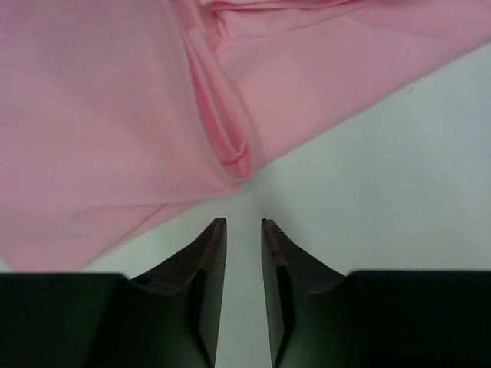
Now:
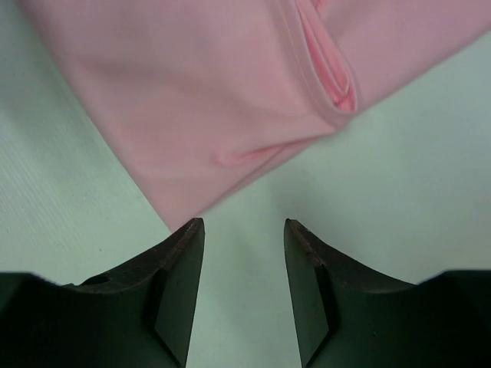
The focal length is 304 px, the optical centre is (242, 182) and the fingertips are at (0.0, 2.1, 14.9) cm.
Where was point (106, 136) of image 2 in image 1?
out of view
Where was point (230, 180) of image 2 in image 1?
[107, 235]
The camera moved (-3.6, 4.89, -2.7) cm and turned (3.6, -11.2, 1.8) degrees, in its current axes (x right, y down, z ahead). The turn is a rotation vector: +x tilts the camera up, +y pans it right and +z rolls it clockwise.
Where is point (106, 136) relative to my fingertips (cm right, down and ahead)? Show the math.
Match in image 1: out of view, so can't triangulate
Estimated depth ≈ 24.0 cm
Right of the camera ≈ -10.9 cm
Down from the camera ≈ -3.7 cm
From the fingertips = (right, down, depth) − fingertips = (-10.9, -3.7, 24.0) − (0.0, 2.1, 14.9) = (-10.9, -5.8, 9.1) cm
If I closed now, would that point be between the fingertips? no
